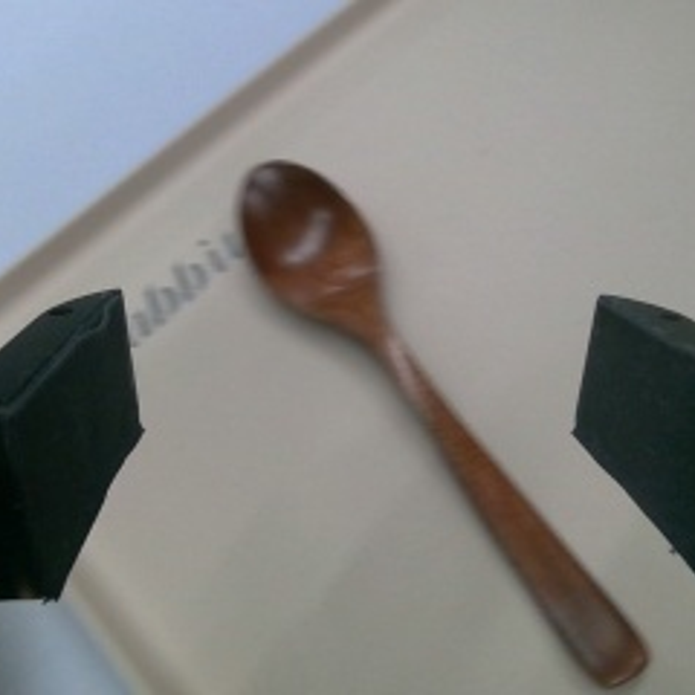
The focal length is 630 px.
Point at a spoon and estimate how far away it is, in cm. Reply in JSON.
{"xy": [305, 227], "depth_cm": 21.4}
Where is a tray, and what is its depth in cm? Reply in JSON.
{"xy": [557, 140], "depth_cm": 23.3}
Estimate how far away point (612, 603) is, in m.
0.156
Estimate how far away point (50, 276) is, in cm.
23.6
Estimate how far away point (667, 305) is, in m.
0.193
